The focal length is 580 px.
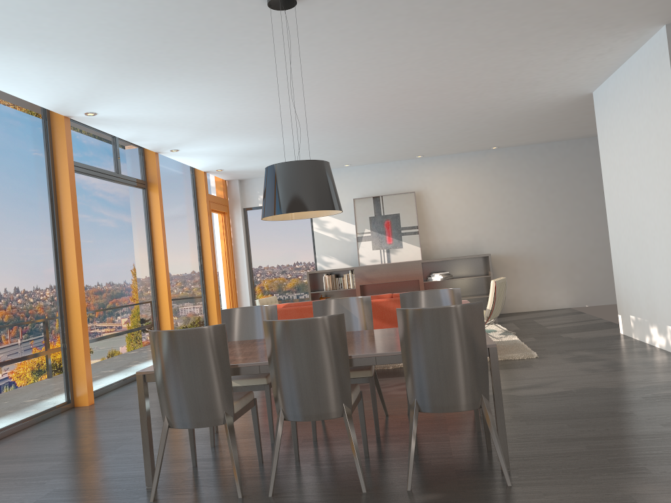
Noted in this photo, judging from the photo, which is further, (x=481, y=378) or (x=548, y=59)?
(x=548, y=59)

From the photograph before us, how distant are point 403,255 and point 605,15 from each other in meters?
6.46

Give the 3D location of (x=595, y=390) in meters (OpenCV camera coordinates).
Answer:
(2.14, 1.19, 4.80)

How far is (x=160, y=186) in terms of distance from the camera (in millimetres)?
8586

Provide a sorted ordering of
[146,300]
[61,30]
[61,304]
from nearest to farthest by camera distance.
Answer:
1. [61,30]
2. [61,304]
3. [146,300]

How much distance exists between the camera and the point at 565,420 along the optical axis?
405 centimetres

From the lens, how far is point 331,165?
11.1 meters

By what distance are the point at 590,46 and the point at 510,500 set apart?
15.3ft

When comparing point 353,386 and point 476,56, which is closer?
point 353,386

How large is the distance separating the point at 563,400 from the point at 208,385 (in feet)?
9.36

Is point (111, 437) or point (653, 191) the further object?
point (653, 191)

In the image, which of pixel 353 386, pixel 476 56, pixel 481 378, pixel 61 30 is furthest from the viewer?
pixel 476 56

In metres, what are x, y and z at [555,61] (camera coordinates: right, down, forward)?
(2.32, -1.95, 6.12)

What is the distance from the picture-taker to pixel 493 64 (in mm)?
6026

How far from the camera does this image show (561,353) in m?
6.53

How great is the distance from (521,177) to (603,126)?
3.77 meters

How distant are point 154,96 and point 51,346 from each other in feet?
9.18

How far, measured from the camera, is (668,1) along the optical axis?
190 inches

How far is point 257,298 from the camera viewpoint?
38.8 ft

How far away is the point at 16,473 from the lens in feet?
13.5

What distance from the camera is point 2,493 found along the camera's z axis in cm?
371

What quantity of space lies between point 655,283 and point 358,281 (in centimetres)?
547

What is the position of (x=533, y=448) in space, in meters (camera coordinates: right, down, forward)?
(1.21, 1.24, 3.55)
